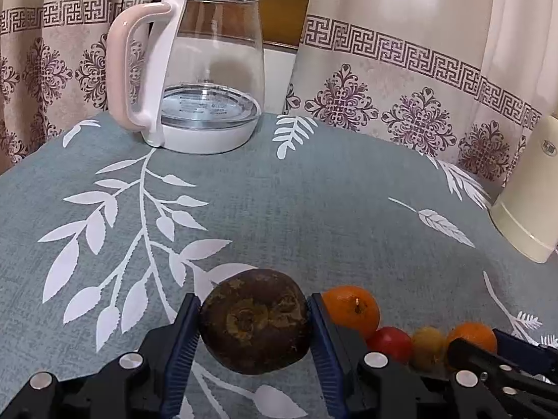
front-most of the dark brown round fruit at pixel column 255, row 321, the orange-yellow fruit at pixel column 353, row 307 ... dark brown round fruit
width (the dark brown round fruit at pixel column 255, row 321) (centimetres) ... 4.0
